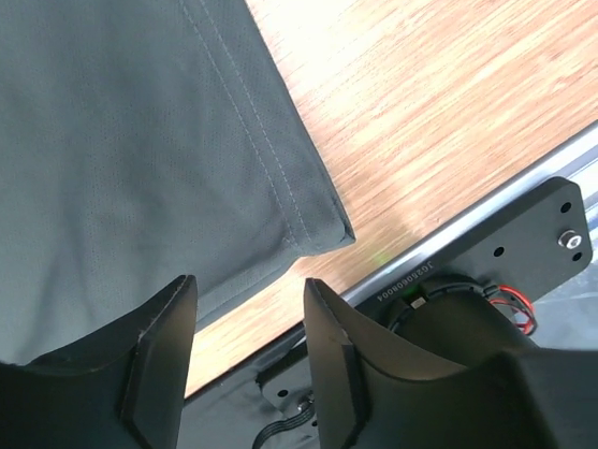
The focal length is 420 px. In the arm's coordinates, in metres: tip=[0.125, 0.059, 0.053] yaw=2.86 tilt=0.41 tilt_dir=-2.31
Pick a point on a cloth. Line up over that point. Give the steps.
Cloth: pixel (112, 145)
Spot straight below the gripper: (230, 228)
Gap right in the image ≈ -0.045 m
Gap up in the image ≈ 0.041 m
Image right, in the arm's axes = (cos(yaw), sin(yaw)) = (cos(2.86), sin(2.86)) = (-0.961, 0.278)
Image up, in the arm's axes = (-sin(yaw), cos(yaw)) = (-0.278, -0.961)
Move = gap right * image right + gap up * image up = -0.045 * (-0.961, 0.278) + 0.041 * (-0.278, -0.961) = (0.032, -0.052) m
Target = tip + move = (0.125, 0.059) + (0.032, -0.052) = (0.157, 0.007) m
Distance to move = sqrt(0.032^2 + (-0.052)^2) = 0.061 m
Lined up before moving (within 0.02 m)? 0.061 >= 0.02, so no
